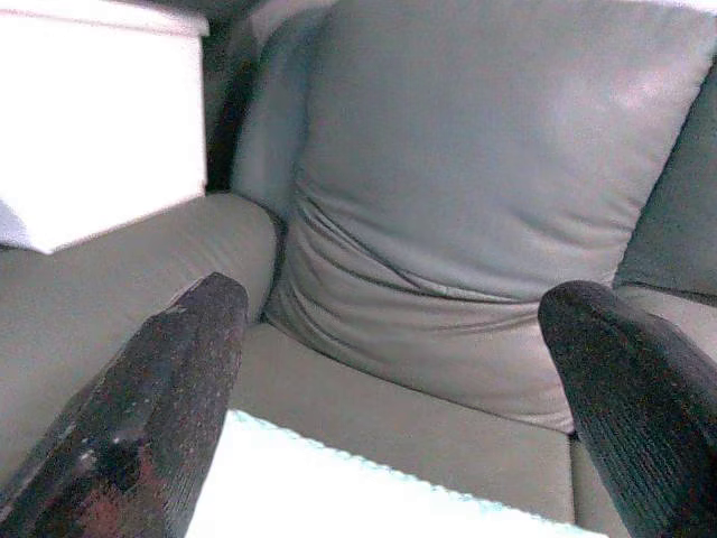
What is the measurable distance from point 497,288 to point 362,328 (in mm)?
202

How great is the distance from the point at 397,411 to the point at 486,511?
22.9 cm

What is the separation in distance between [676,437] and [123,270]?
0.640 meters

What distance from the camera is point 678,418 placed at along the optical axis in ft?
0.203

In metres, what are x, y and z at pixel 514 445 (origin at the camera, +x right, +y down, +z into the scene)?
(0.205, 0.242, 0.609)

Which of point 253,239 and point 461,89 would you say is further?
point 253,239

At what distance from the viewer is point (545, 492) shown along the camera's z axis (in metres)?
0.551

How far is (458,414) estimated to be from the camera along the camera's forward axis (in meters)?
0.641

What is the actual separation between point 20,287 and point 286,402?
345 millimetres

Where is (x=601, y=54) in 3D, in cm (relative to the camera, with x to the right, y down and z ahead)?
(29.2, -25.6, 55.5)

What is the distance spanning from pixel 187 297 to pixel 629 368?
76 mm

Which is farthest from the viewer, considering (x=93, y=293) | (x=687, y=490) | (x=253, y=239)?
(x=253, y=239)

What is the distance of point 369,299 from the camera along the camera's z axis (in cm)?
66.8

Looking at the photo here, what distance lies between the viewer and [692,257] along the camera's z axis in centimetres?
59.0

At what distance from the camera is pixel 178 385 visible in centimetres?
6.4

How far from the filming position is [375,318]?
2.190 ft

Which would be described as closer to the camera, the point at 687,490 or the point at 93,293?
the point at 687,490

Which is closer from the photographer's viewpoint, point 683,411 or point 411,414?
point 683,411

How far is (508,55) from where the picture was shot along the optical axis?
1.860 ft

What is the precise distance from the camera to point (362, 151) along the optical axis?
64.0 cm

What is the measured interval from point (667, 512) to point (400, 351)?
1.990 ft

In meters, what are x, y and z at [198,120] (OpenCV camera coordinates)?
(-0.278, -0.246, 0.778)

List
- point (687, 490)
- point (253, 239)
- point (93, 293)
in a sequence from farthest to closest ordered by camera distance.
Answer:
1. point (253, 239)
2. point (93, 293)
3. point (687, 490)
